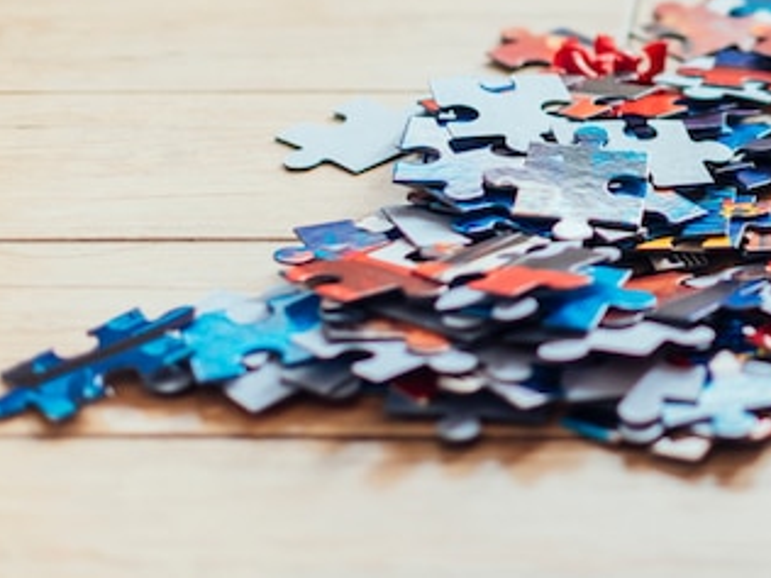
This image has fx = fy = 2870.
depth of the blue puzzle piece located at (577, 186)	4.0 feet
